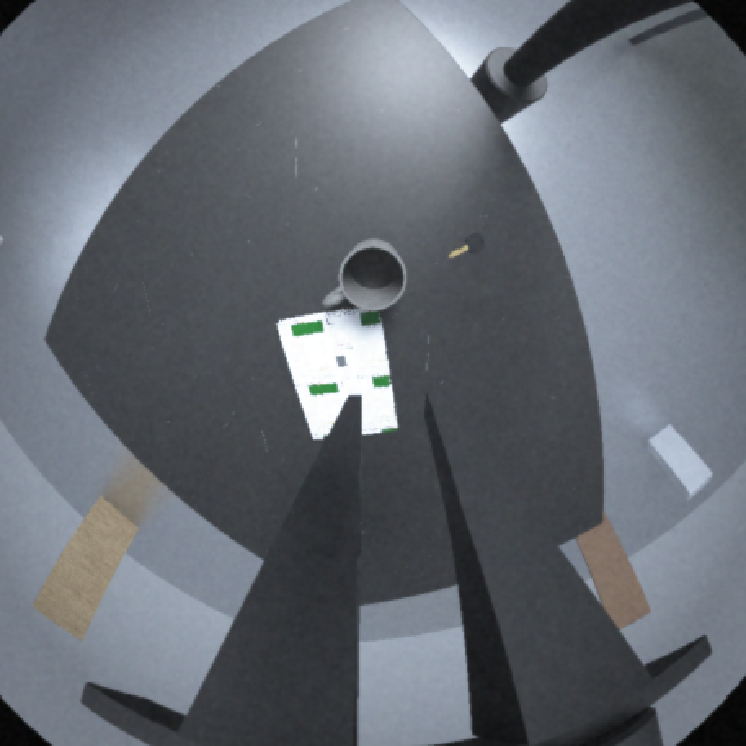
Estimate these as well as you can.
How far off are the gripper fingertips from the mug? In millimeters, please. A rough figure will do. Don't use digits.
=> Two hundred ninety-seven millimetres.
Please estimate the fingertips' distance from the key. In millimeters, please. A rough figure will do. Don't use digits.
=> Three hundred twenty-two millimetres.
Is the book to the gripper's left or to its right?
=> Left.
